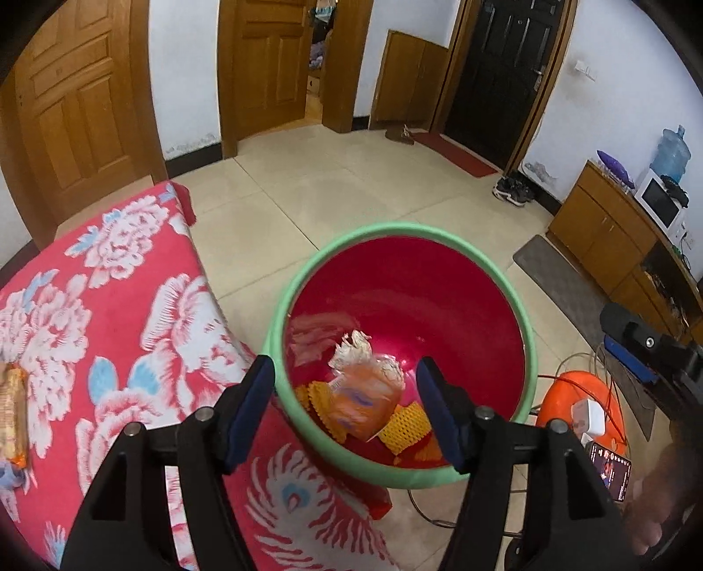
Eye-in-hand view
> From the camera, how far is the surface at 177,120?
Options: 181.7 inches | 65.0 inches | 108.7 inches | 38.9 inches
38.9 inches
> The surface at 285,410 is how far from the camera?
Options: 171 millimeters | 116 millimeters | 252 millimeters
171 millimeters
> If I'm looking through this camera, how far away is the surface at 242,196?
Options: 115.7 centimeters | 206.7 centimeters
115.7 centimeters
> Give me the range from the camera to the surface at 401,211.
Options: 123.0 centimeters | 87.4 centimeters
123.0 centimeters
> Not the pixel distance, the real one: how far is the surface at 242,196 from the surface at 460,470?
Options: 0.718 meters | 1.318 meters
1.318 meters
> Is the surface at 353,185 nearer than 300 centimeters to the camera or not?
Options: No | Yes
Yes
